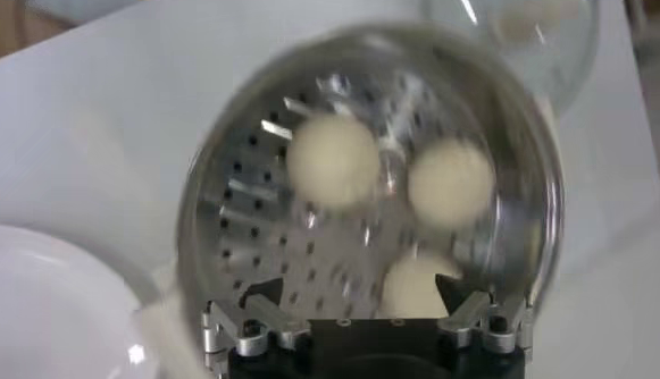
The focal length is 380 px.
Estimate depth: the spot at (258, 132). Measure in cm. Round it. Answer in a sentence. -> The distance from the camera to the spot at (258, 132) is 29 centimeters.
Estimate depth: the spot at (80, 200). Measure in cm. Round it. Answer in a sentence. -> The distance from the camera to the spot at (80, 200) is 40 centimeters.
Estimate depth: the spot at (135, 107). Measure in cm. Round it. Answer in a sentence. -> The distance from the camera to the spot at (135, 107) is 40 centimeters.
